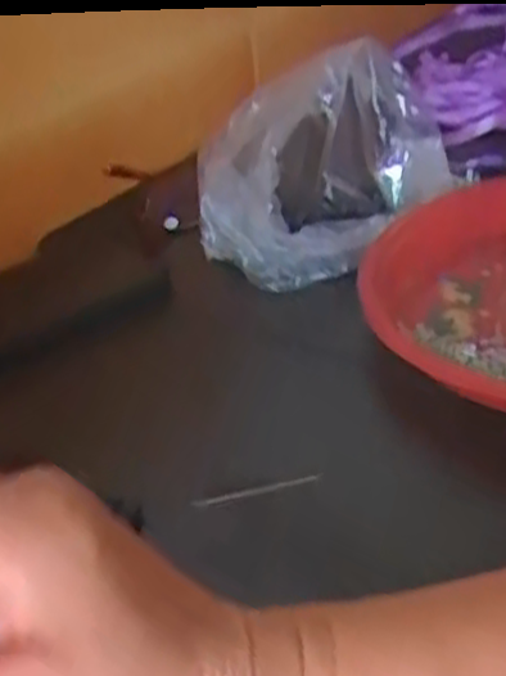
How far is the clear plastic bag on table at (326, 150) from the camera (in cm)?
59.6
